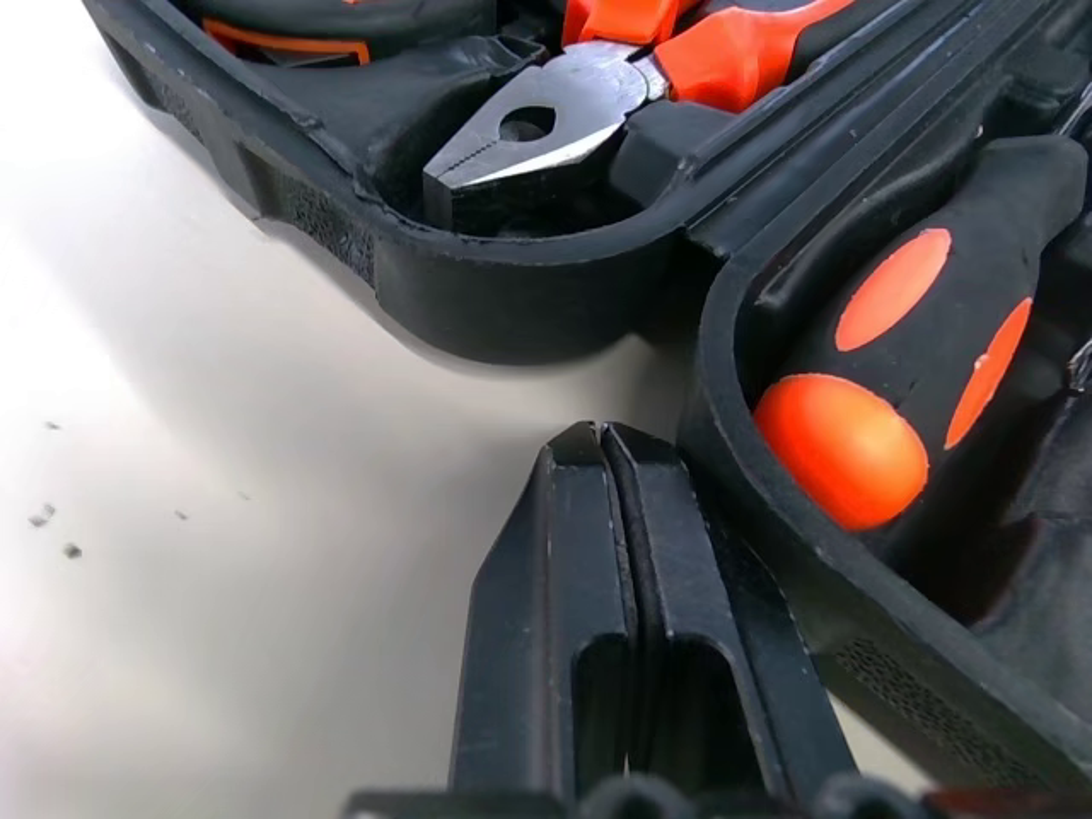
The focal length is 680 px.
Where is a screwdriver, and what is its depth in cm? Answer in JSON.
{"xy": [893, 376], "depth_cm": 8.1}
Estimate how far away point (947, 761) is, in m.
0.074
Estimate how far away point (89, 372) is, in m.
0.105
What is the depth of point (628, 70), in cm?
12.0
